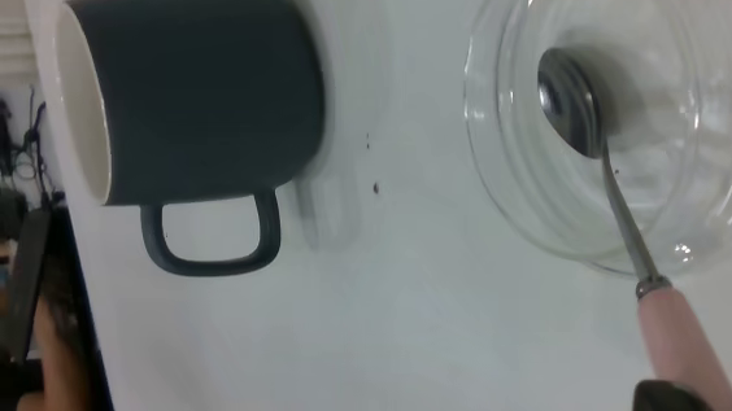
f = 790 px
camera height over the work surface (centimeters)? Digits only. 15.7
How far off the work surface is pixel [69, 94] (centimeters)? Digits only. 8.5
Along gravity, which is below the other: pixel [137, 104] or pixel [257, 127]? pixel [257, 127]
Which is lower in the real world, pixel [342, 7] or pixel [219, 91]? pixel [342, 7]
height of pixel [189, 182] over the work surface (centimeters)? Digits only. 6.0
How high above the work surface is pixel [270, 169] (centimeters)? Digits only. 2.6
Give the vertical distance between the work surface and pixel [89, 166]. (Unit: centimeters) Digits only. 8.6
